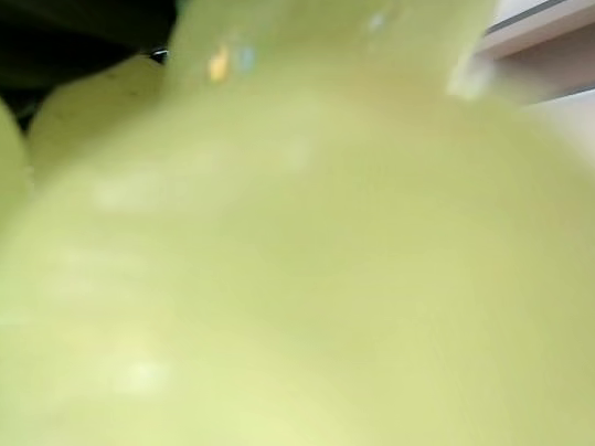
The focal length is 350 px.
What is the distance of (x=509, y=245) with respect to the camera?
12.2cm

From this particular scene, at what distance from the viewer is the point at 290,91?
9.5cm

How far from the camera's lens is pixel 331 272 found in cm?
11.4

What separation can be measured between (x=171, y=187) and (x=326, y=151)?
4.9 centimetres

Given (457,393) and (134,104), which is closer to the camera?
(134,104)

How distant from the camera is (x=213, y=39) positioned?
78mm

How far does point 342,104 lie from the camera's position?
0.10 m

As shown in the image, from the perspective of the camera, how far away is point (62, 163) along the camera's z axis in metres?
0.08

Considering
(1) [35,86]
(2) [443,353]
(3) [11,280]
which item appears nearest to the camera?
(1) [35,86]

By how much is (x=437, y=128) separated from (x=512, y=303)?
0.199 feet

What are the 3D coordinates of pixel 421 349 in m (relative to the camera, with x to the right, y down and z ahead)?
(0.039, 0.040, 0.114)

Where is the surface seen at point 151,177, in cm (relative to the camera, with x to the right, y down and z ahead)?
(-4.2, -1.3, 9.8)

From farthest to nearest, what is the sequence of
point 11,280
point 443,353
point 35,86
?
point 443,353, point 11,280, point 35,86

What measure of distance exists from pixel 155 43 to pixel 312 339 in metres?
0.09

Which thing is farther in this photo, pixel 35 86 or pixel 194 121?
pixel 194 121

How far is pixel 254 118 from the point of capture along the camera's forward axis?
0.10m

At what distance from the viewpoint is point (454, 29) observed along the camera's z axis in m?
0.09

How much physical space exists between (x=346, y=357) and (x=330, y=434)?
2.4cm

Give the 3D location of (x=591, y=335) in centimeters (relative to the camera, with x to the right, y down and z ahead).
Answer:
(8.8, 3.4, 11.3)

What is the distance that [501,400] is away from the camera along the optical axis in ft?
0.37

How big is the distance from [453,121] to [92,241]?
0.12 metres

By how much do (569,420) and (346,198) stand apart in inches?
3.62
